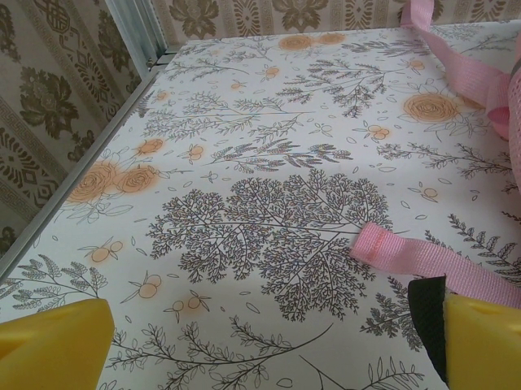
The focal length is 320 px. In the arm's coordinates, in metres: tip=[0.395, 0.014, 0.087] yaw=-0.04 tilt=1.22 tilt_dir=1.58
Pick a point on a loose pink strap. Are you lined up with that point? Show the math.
Loose pink strap: pixel (423, 258)
Going straight down, the gripper lands at: (288, 375)
Error right in the picture ≈ 0.076 m
Error up in the picture ≈ 0.053 m
Picture right, in the arm's axes = (cos(yaw), sin(yaw)) = (cos(-0.04), sin(-0.04)) = (0.999, -0.040)
Picture up, in the arm's axes = (-sin(yaw), cos(yaw)) = (0.040, 0.999)
Move = error right × picture right + error up × picture up = 0.076 × (0.999, -0.040) + 0.053 × (0.040, 0.999) = (0.078, 0.050) m
Goal = tip + move = (0.395, 0.014) + (0.078, 0.050) = (0.473, 0.064) m
Distance to move = √(0.078² + 0.050²) = 0.093 m
Lined up (within 0.02 m)? 0.093 ≥ 0.02, so no
